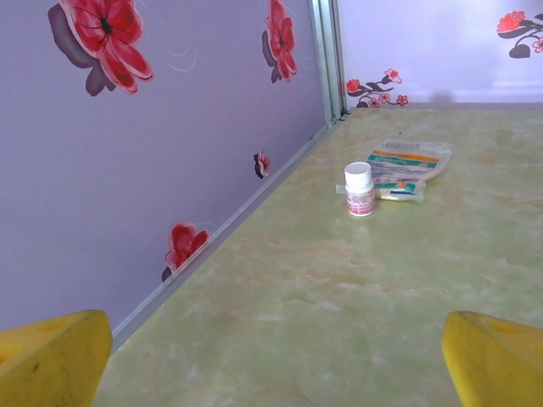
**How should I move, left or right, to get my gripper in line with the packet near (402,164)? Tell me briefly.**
The packet near (402,164) is positioned to the gripper's right.

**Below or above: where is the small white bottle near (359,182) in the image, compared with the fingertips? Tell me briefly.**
In the image, the small white bottle near (359,182) is above the fingertips.

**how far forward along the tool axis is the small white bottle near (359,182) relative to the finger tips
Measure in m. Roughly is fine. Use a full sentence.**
Projected onto the approach axis, the distance from the fingertips to the small white bottle near (359,182) comes to 0.23 metres.

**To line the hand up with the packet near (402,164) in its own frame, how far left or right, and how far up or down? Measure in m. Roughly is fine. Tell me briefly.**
It's 0.15 metres to the right and 0.08 metres down.

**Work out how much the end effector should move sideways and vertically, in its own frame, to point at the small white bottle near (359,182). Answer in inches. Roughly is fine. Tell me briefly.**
Move 3 inches to the right and 3 inches down.

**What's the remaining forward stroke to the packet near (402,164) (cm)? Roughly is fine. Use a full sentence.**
The fingertips would come level with the packet near (402,164) after a forward move of 31 centimetres.

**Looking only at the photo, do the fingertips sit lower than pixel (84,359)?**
No.

